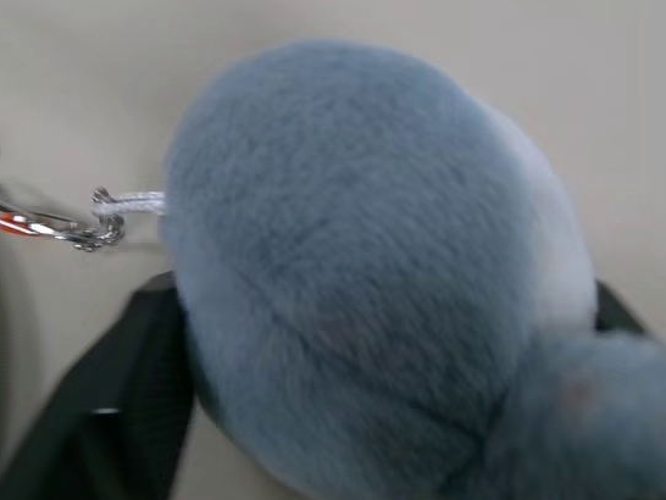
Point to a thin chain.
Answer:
(38, 222)

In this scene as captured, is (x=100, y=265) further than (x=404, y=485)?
Yes

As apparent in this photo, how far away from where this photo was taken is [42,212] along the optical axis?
115 mm

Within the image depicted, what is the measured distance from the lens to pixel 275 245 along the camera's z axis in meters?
0.063

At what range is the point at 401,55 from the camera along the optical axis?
73mm

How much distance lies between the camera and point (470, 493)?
0.063 m

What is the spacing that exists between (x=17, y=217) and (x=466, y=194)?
0.349ft

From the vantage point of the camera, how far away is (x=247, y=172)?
0.215ft

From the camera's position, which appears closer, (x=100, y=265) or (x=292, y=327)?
(x=292, y=327)

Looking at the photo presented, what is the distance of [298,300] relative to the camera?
0.204 ft

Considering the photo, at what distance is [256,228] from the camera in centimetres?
6.4

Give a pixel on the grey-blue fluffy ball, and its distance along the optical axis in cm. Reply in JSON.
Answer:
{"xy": [375, 271], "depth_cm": 6.0}

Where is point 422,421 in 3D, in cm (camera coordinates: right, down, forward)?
(1.1, 2.2, 6.2)

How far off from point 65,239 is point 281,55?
7.5 centimetres

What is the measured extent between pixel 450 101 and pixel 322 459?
0.173ft

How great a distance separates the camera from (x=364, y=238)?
61mm

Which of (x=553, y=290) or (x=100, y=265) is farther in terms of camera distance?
(x=100, y=265)

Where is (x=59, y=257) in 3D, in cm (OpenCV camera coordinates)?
(-6.7, 0.2, 11.3)

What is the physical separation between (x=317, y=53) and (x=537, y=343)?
0.169ft
